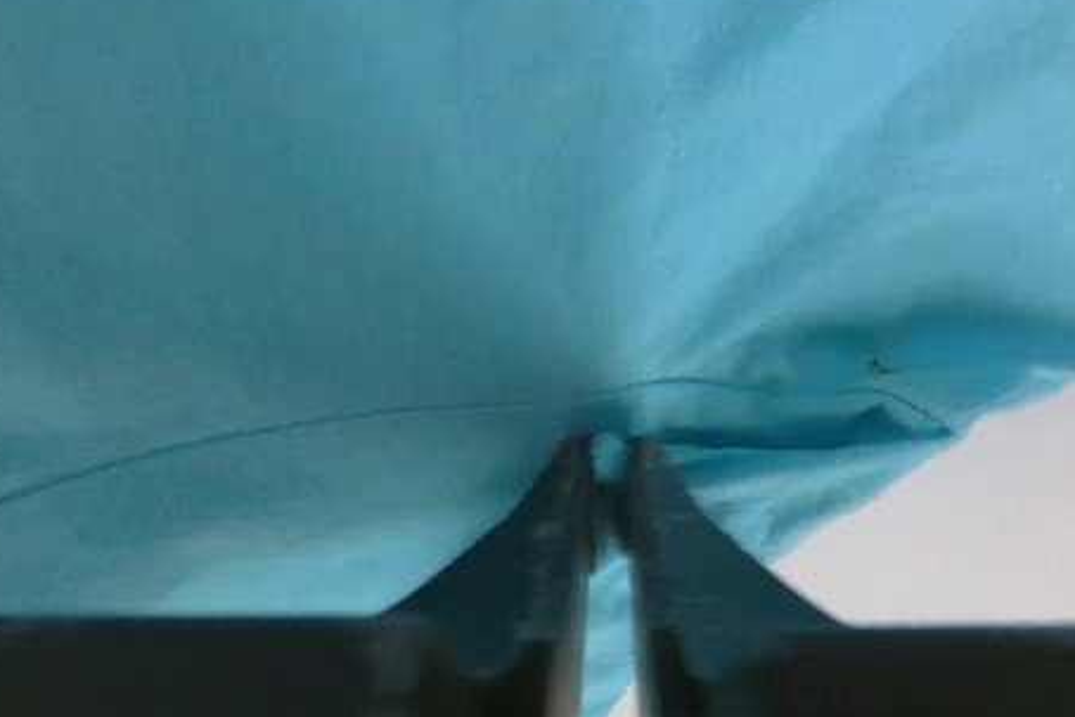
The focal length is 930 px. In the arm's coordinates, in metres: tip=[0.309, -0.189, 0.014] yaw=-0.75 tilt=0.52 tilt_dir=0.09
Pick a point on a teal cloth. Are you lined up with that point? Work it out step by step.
Teal cloth: at (564, 88)
Where the gripper would land: (593, 445)
Gap right in the picture ≈ -0.003 m
Gap up in the picture ≈ 0.059 m
Picture right, in the arm's axes = (cos(yaw), sin(yaw)) = (cos(-0.75), sin(-0.75)) = (0.732, -0.682)
Picture up, in the arm's axes = (-sin(yaw), cos(yaw)) = (0.682, 0.732)
Move = gap right * picture right + gap up * picture up = -0.003 * (0.732, -0.682) + 0.059 * (0.682, 0.732) = (0.038, 0.045) m
Target = tip + move = (0.309, -0.189) + (0.038, 0.045) = (0.347, -0.144) m
Length of the move = sqrt(0.038^2 + 0.045^2) = 0.059 m
Lined up (within 0.02 m)? 0.059 >= 0.02, so no
